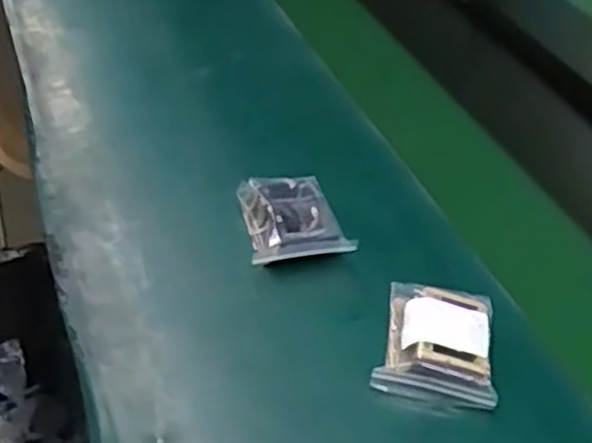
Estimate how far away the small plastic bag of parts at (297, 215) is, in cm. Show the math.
Opposite edges: (251, 243), (357, 243)
Real size ≈ 9.5 cm
Apparent size = 357 − 251 = 106 px
Focal length ≈ 770 px
Distance from the camera = focal length × real size ÷ apparent size = 770 × 9.5 ÷ 106 = 69.0 cm
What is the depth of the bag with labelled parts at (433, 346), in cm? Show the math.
Opposite edges: (369, 376), (498, 400)
Real size ≈ 10.0 cm
Apparent size = √((498 − 369)² + (400 − 376)²) = 131 px
Distance from the camera = focal length × real size ÷ apparent size = 770 × 10.0 ÷ 131 = 58.8 cm
